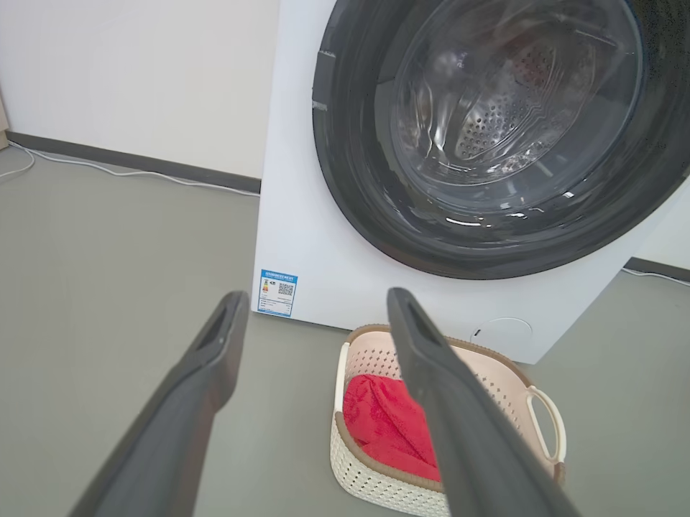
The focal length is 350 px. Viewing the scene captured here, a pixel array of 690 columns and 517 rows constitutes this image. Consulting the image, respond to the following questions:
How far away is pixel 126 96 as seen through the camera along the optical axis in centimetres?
107.1

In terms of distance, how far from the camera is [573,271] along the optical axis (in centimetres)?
61.6

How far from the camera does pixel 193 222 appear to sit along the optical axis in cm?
100.9

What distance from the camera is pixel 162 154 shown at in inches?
46.74

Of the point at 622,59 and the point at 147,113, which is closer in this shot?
the point at 622,59

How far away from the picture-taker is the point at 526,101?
49.2cm

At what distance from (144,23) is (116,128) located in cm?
35.2

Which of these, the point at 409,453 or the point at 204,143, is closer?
the point at 409,453

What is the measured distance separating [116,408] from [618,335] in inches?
47.68

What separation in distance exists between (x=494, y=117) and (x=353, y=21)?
0.771ft

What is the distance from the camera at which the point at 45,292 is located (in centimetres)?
68.0

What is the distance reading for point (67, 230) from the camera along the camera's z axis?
857 mm

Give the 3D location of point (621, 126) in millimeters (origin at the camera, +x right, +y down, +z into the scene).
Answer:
(357, -171, 472)

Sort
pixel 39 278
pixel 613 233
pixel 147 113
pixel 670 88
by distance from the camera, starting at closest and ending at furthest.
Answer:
1. pixel 670 88
2. pixel 613 233
3. pixel 39 278
4. pixel 147 113

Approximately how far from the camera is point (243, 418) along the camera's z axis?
558mm

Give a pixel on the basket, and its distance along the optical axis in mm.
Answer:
[510, 374], 574 mm

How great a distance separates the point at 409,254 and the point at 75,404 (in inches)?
23.04

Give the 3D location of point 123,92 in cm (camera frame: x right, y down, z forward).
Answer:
(-69.0, -52.0, 106.6)
